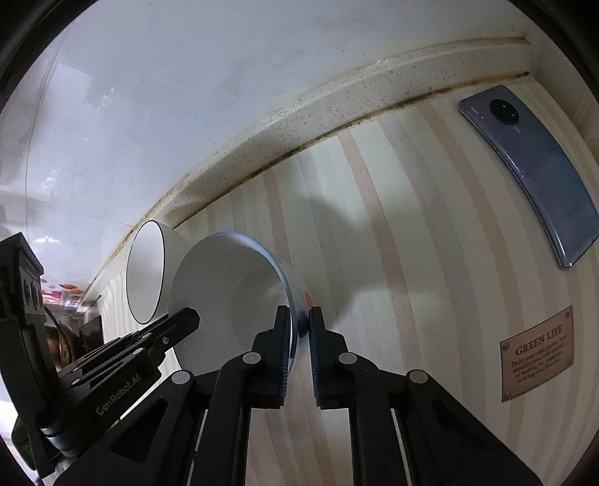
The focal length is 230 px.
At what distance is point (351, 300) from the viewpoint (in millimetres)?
154

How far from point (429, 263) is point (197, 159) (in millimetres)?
213

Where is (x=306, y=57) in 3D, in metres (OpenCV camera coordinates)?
(0.005, -0.135, 0.117)

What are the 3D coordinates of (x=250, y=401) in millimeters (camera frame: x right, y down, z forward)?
(-15, 48, 63)

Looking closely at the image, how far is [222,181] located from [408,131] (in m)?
0.18

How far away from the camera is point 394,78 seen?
12.7cm

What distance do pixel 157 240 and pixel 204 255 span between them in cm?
11.0

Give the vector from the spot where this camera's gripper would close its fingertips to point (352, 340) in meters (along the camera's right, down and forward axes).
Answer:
(0.036, 0.024, 0.020)

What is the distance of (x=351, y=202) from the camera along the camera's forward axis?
0.17 m

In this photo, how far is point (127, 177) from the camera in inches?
7.05

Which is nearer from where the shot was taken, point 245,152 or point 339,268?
point 339,268

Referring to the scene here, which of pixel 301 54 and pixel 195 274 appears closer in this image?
pixel 301 54

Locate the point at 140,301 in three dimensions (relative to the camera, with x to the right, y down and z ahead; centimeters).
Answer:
(-18.2, 5.7, 21.9)

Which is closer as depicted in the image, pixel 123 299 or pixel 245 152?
pixel 245 152

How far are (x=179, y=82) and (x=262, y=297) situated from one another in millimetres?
180

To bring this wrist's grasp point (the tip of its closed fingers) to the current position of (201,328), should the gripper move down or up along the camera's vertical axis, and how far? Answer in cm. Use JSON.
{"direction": "down", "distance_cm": 2.4}

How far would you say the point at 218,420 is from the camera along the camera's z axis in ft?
0.15

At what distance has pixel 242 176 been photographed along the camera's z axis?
0.21 meters

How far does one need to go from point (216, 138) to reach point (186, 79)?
0.07 meters

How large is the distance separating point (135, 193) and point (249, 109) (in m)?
0.16

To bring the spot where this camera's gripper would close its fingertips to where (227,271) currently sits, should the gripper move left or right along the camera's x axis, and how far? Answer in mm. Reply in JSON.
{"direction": "left", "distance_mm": 57}

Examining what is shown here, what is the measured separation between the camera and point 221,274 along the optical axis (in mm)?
176

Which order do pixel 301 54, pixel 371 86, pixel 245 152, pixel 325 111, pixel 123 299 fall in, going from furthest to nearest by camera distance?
pixel 123 299 → pixel 245 152 → pixel 325 111 → pixel 371 86 → pixel 301 54

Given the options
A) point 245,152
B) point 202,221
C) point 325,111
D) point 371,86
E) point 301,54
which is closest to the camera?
point 301,54

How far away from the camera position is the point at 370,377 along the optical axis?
0.210ft

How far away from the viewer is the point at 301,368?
6.36 inches

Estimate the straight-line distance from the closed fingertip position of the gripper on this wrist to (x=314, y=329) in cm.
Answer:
3.2
